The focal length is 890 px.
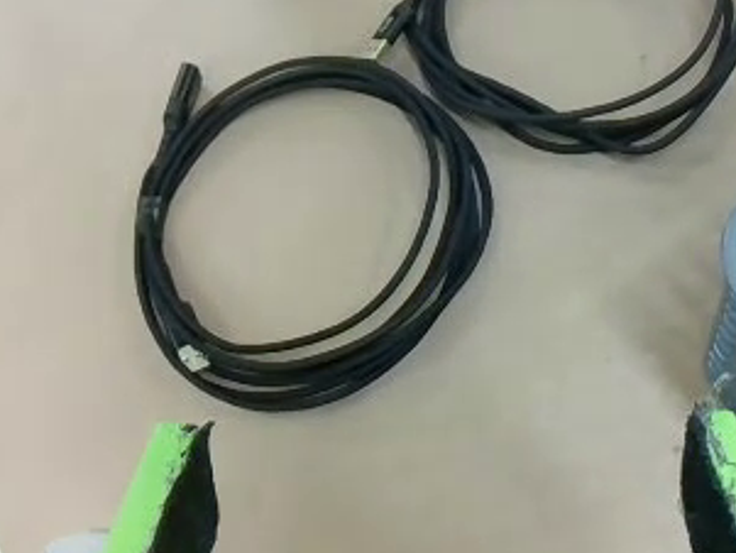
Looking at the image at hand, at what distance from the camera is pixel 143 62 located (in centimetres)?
46.6

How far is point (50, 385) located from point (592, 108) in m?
0.29

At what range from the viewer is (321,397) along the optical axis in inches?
14.72

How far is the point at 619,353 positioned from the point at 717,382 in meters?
0.05

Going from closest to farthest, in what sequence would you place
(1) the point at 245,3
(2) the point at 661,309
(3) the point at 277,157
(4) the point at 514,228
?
(2) the point at 661,309 < (4) the point at 514,228 < (3) the point at 277,157 < (1) the point at 245,3

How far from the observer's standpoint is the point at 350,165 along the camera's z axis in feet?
1.37

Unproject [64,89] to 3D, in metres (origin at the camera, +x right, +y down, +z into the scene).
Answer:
(-0.173, -0.102, 0.472)

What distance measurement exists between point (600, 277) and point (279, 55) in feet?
0.66

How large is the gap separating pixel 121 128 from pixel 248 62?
7.7 centimetres

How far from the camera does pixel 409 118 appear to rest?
419mm

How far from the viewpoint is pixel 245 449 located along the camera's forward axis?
1.259ft

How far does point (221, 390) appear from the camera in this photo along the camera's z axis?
38.3 centimetres

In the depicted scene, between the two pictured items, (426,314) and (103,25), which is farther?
(103,25)

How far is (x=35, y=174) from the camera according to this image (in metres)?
0.46

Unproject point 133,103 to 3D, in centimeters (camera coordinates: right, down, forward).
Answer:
(-12.7, -9.0, 45.8)

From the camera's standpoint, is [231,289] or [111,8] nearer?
[231,289]

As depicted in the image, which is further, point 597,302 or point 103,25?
point 103,25

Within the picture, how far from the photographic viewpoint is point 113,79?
18.35 inches

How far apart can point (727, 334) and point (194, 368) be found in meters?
0.23

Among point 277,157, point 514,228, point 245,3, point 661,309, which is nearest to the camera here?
point 661,309

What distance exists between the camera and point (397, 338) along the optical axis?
372 millimetres

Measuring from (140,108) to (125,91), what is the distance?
15mm

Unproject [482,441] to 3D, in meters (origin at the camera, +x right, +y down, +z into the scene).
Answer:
(0.047, 0.069, 0.363)
